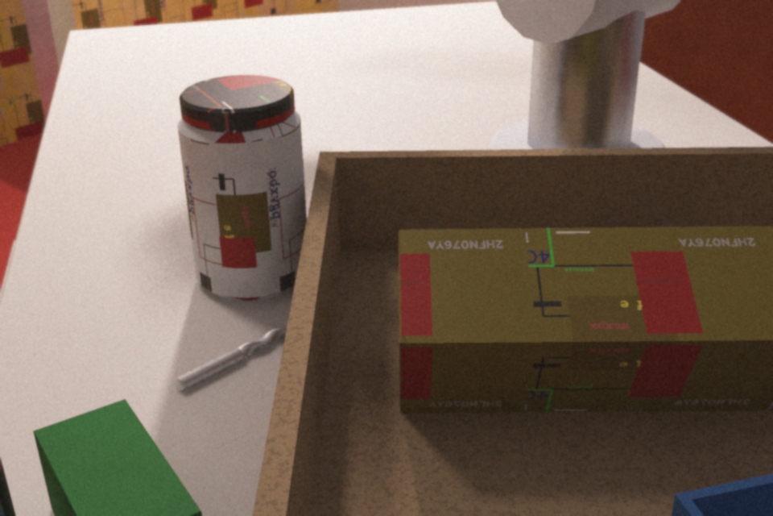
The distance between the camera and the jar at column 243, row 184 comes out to 0.579m.
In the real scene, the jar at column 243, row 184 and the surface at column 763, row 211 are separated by 0.361m, point to point.
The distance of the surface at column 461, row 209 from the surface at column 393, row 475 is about 0.245m.
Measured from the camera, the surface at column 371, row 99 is 0.982m away.
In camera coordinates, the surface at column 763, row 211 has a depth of 0.661m.
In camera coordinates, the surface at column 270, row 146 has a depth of 0.574m.
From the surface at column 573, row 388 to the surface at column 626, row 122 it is 0.313m.
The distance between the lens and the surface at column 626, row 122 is 0.735m.
